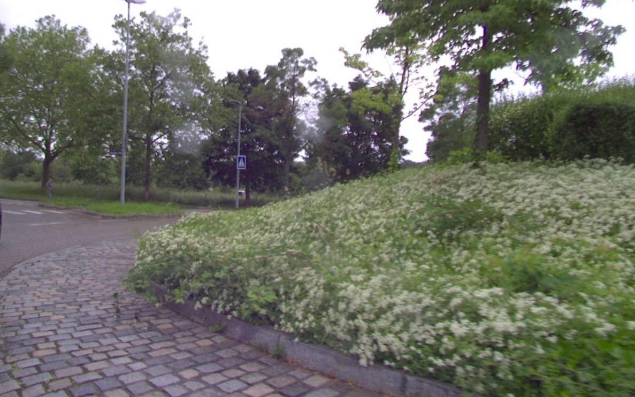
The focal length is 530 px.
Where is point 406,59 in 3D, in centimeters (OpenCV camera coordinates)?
(215, -336, 1346)

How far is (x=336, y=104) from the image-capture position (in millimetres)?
32823

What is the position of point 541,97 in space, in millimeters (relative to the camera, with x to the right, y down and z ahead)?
(4806, -2173, 12419)

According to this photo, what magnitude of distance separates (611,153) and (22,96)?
38.8 metres

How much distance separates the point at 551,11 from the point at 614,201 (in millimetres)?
3458

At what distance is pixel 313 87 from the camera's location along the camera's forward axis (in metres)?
28.1

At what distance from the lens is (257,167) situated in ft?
126

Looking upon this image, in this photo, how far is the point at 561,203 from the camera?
5990 millimetres

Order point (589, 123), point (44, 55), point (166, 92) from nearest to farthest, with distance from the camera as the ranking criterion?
point (589, 123)
point (166, 92)
point (44, 55)

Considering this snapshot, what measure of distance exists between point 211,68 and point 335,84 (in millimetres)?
8687

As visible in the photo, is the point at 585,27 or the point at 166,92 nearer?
the point at 585,27

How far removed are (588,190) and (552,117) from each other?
6234 millimetres

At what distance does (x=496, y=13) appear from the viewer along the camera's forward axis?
260 inches

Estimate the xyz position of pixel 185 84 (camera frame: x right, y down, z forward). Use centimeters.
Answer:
(-850, -707, 3305)

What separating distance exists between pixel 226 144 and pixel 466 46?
30638mm

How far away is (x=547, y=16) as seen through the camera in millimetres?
7727

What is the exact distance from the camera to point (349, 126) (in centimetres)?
3348

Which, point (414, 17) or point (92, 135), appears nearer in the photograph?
point (414, 17)

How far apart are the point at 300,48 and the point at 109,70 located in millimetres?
12071

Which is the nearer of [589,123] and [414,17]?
[414,17]

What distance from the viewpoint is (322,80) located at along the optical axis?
2812cm

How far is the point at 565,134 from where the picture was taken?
32.4 ft

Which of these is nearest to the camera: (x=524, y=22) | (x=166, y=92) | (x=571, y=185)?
(x=571, y=185)
